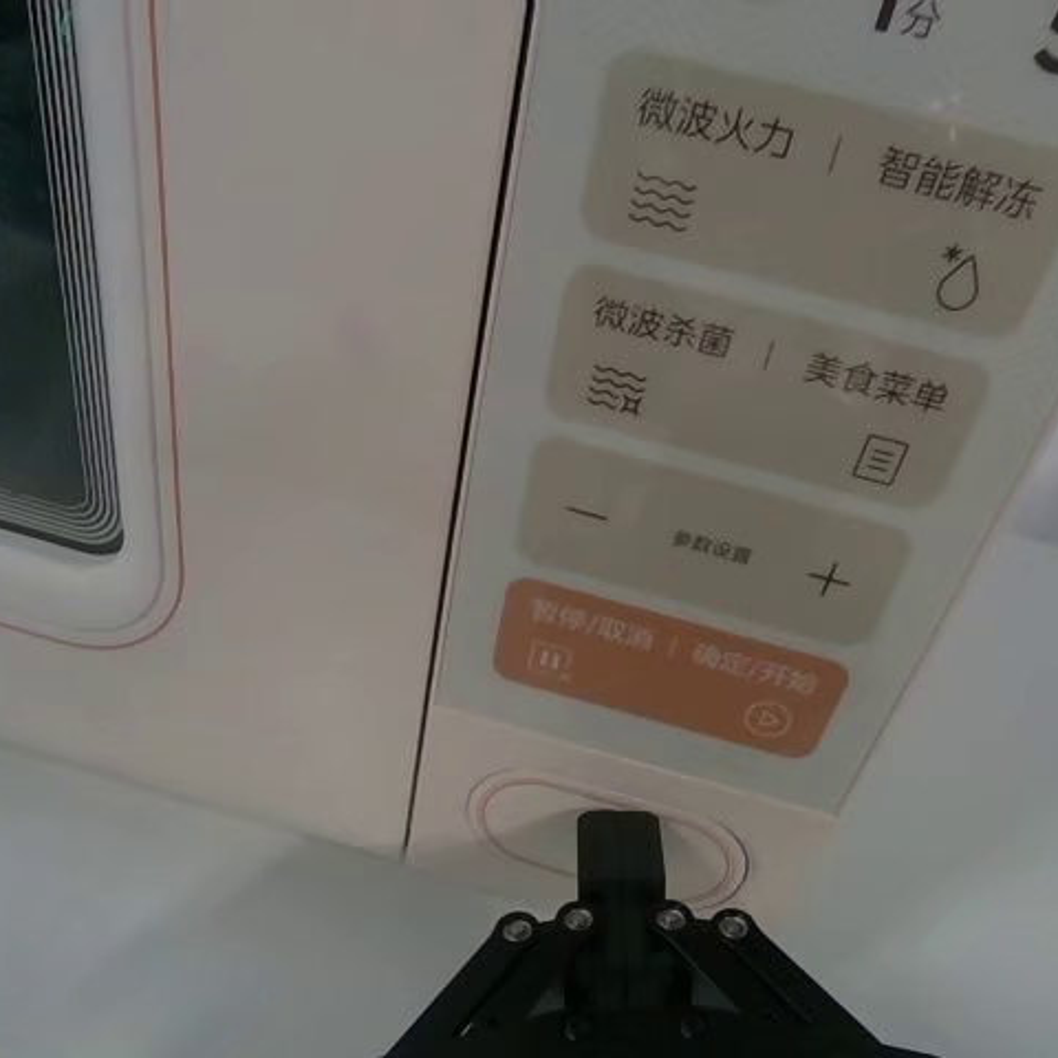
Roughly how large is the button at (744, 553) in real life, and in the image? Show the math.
Actual size ~ 5.8 cm
Opposite edges: (527, 495), (890, 593)
Size in the image = sqrt((890 - 527)**2 + (593 - 495)**2) = 376 px
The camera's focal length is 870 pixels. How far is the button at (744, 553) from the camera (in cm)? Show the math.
Depth = focal length * actual size / size in the image = 870 * 5.8 / 376 = 13.4 cm
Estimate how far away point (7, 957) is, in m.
0.17
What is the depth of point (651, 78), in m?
0.10
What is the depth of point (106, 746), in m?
0.19
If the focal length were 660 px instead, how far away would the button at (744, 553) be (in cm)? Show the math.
Depth = focal length * actual size / size in the image = 660 * 5.8 / 376 = 10.2 cm
